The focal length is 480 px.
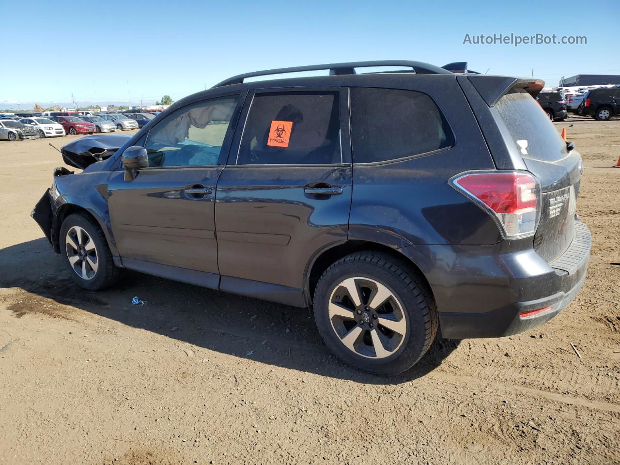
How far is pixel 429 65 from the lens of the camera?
309cm

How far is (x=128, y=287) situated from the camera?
482cm

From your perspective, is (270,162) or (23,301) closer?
(270,162)

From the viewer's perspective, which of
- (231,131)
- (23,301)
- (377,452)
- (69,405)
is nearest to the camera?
(377,452)

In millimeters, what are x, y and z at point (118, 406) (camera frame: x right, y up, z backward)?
(-1168, -1062, -2932)

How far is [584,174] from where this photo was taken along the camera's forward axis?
9.80m

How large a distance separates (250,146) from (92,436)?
2.11 meters

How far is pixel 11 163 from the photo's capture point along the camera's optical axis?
1656cm

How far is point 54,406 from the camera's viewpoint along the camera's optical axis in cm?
295

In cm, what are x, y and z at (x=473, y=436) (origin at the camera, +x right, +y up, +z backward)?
(87, -108, -256)

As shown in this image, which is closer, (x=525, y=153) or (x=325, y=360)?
(x=525, y=153)

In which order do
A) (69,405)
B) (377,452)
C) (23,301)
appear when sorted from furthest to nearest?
1. (23,301)
2. (69,405)
3. (377,452)

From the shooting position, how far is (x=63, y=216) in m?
4.92

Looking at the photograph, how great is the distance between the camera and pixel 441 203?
8.83ft

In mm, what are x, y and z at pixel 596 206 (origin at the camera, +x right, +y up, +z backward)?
(4287, 387, -7180)

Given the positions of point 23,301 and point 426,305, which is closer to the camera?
point 426,305

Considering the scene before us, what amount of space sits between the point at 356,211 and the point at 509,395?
1430 mm

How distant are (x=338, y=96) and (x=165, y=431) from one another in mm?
2320

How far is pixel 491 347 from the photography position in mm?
3430

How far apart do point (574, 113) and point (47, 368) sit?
107 ft

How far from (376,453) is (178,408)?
121 cm

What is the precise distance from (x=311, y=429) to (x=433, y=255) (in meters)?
1.19

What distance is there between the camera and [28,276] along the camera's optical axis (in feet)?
17.1
